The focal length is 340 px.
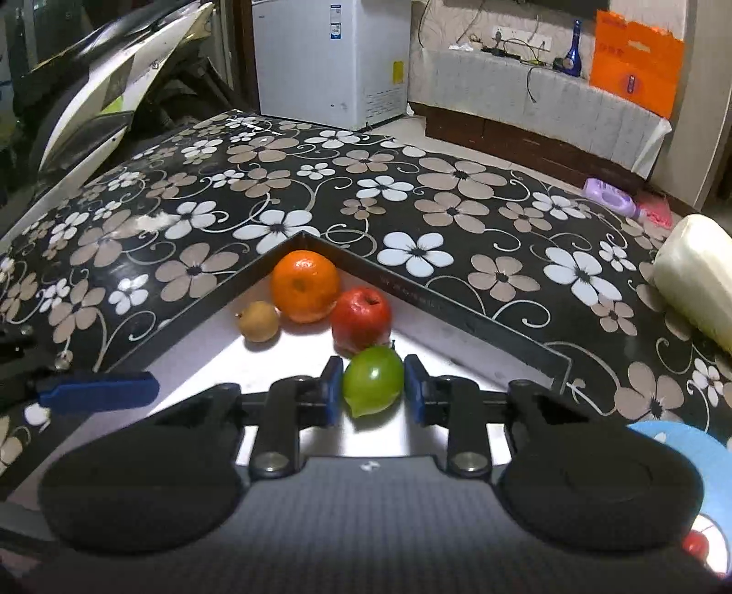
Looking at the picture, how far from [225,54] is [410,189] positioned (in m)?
2.25

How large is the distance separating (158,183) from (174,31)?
83.6cm

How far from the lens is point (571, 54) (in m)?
1.19

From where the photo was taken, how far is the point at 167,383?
163 mm

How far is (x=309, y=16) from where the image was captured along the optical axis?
1369 millimetres

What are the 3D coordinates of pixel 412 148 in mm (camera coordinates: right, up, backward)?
(55, 176, -426)

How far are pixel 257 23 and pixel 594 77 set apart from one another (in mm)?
1888

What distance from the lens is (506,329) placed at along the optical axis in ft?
0.50

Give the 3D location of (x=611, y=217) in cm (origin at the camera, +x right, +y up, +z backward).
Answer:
(28.2, 7.5, -32.3)

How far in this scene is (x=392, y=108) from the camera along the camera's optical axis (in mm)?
1874

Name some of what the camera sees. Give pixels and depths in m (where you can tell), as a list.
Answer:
- small red fruit (696, 544)
- red apple (362, 321): 0.175 m
- small brown fruit (259, 321): 0.186 m
- blue plate (711, 466)
- white cabbage (696, 288)
- black-rimmed white tray (458, 315): 0.168 m

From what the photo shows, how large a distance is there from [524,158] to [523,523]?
5.638ft

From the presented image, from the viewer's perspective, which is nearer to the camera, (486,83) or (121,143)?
(121,143)

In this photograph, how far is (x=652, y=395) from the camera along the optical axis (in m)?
0.16

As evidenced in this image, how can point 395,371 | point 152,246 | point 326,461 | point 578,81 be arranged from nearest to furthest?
point 326,461 → point 395,371 → point 152,246 → point 578,81

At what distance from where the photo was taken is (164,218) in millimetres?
308

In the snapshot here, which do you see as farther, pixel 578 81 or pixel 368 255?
pixel 578 81

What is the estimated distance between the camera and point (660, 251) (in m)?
0.22
